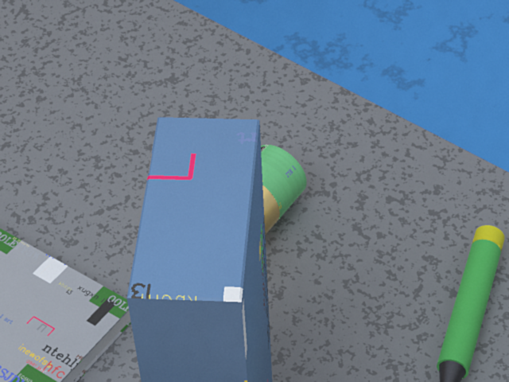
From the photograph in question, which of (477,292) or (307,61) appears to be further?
(307,61)

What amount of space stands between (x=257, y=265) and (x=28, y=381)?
167 mm

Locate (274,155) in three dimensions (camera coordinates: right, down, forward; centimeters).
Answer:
(1.0, -1.8, 70.3)

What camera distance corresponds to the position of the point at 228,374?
0.489m

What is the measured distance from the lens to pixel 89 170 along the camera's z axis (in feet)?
2.449

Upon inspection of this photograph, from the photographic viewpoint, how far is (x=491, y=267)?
674mm

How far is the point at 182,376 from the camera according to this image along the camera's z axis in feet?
1.613

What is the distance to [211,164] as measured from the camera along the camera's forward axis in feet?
1.640

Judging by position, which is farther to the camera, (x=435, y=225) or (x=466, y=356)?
(x=435, y=225)

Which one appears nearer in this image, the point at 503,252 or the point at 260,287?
the point at 260,287

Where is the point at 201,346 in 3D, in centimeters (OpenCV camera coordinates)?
(-1.8, 5.4, 47.8)

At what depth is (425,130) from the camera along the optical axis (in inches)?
29.83

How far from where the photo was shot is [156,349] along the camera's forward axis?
0.481 m

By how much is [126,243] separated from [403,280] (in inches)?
5.66

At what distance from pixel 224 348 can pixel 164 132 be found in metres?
0.087

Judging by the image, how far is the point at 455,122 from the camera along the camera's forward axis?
1.764 meters

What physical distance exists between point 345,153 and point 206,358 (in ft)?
0.936
